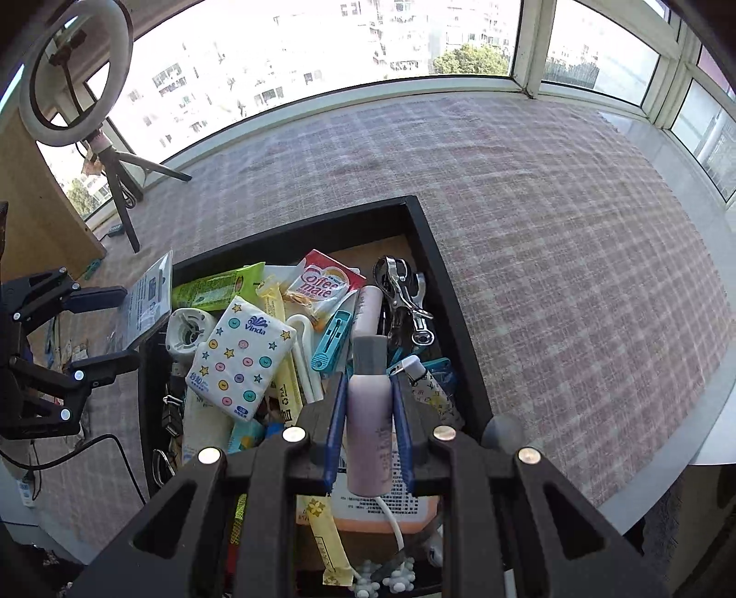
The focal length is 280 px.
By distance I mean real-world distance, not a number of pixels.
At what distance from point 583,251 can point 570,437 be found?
21.7 centimetres

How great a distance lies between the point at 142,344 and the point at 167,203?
30.1 cm

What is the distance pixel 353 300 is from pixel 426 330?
0.202ft

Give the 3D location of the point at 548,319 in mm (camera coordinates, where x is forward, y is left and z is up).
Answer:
(245, -181, -14)

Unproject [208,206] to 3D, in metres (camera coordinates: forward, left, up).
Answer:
(0.359, 0.243, 0.151)

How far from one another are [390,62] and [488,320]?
1.644 ft

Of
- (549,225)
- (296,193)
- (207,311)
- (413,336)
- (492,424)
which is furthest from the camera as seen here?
(296,193)

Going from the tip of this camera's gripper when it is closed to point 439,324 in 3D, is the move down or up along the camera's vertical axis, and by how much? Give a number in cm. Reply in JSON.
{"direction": "up", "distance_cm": 2.1}

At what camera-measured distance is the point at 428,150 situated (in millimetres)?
354

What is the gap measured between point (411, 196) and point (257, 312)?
0.180 m

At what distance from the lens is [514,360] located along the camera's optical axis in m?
0.235

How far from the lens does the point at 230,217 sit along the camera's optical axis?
342 mm

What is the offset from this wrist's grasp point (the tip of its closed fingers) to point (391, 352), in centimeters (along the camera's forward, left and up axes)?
(8.7, -1.6, 0.1)

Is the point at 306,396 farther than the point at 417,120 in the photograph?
No

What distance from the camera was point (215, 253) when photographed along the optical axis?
0.856 feet

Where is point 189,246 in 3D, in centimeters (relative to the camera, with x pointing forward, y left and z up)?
(33.3, 25.1, 8.4)

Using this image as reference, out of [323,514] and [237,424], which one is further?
[237,424]

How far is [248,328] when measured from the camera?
0.176m

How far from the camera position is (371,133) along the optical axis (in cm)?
38.3

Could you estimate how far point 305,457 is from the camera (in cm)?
7.1

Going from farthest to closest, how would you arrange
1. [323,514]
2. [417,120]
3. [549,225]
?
1. [417,120]
2. [549,225]
3. [323,514]

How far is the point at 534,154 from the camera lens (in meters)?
0.342

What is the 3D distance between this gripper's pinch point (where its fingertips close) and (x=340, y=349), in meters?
0.077

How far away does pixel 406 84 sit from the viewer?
0.423m

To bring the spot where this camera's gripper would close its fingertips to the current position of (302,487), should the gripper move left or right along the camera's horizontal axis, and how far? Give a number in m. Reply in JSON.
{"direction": "left", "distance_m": 0.019}

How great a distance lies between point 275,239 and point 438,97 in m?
0.431

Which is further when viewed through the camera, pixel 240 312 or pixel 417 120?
pixel 417 120
